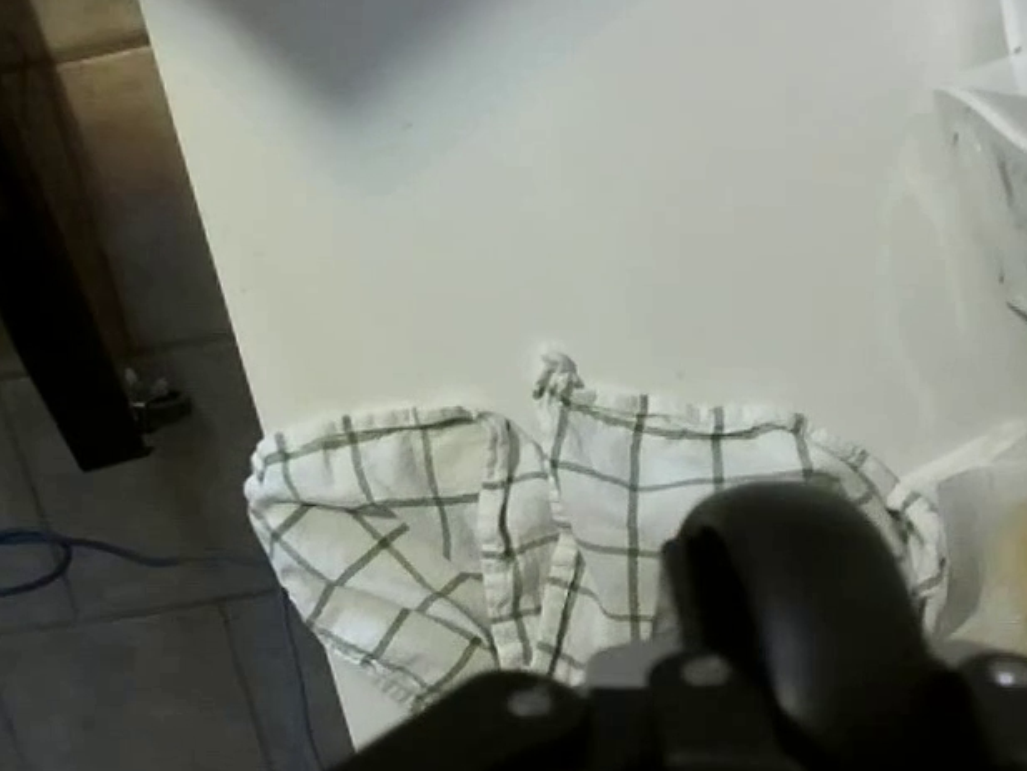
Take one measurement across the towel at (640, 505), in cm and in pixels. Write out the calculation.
Real size ~ 30.3 cm
Edge pixels: (273, 569), (881, 464)
Size in the image = sqrt((881 - 273)**2 + (569 - 464)**2) = 617 px
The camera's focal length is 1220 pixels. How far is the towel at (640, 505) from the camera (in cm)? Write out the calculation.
Depth = focal length * real size / size in the image = 1220 * 30.3 / 617 = 59.9 cm
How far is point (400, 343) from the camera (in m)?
0.579
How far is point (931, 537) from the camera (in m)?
0.578
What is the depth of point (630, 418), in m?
0.577
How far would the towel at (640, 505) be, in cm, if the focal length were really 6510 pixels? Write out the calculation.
Depth = focal length * real size / size in the image = 6510 * 30.3 / 617 = 319.7 cm
